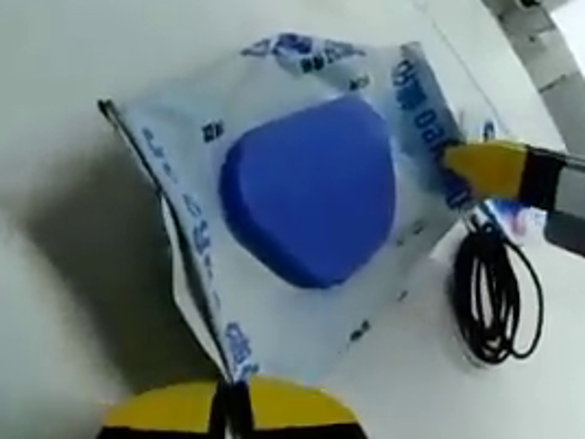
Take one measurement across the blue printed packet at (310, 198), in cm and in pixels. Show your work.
True span ≈ 13.3 cm
Edge pixels: (250, 47), (365, 333)
Span in pixels = √((365 − 250)² + (333 − 47)²) = 308 px
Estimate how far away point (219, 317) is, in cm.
13.7
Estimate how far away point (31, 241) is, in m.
0.13
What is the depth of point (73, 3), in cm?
17.3
